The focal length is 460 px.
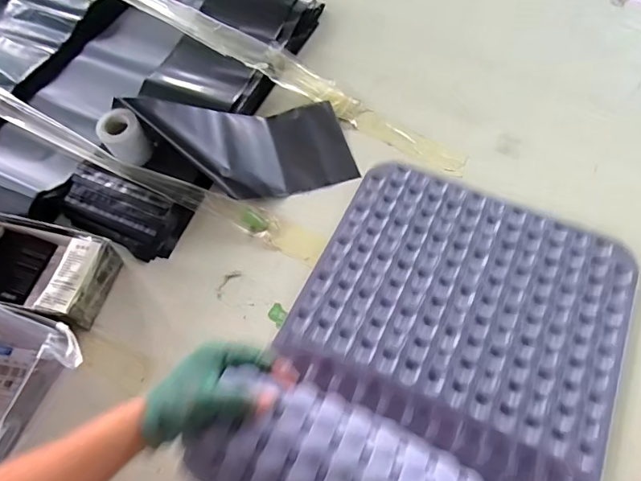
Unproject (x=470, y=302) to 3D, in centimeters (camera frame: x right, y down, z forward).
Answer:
(18.0, 7.5, 55.9)

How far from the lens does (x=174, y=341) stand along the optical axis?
21.32 inches

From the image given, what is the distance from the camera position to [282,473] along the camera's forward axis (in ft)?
1.224

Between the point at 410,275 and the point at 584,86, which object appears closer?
the point at 410,275

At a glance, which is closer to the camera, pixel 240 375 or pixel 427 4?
pixel 240 375

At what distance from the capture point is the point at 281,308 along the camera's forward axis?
0.566m

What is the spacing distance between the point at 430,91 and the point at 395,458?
542 millimetres

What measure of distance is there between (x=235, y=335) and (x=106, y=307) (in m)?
0.164

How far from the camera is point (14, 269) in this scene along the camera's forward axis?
0.555 metres

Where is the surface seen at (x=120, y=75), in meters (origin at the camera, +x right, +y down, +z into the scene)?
(-0.313, -0.258, 0.718)

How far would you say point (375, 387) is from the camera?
482 millimetres

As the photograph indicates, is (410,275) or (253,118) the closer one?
(410,275)

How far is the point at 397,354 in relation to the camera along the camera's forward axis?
1.743 ft

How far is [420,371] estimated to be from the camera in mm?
523

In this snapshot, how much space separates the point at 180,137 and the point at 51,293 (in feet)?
0.809

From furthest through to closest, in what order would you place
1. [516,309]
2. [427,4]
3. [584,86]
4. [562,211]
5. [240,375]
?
1. [427,4]
2. [584,86]
3. [562,211]
4. [516,309]
5. [240,375]

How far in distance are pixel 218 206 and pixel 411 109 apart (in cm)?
32.3

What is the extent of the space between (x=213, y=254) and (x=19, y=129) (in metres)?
0.348

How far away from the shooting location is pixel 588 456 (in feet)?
1.578

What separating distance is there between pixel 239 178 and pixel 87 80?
0.985 feet

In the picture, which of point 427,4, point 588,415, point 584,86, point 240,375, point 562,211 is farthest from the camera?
point 427,4

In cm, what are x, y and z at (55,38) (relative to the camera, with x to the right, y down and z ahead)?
(-41.4, -31.6, 71.6)

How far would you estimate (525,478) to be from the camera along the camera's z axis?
453 mm
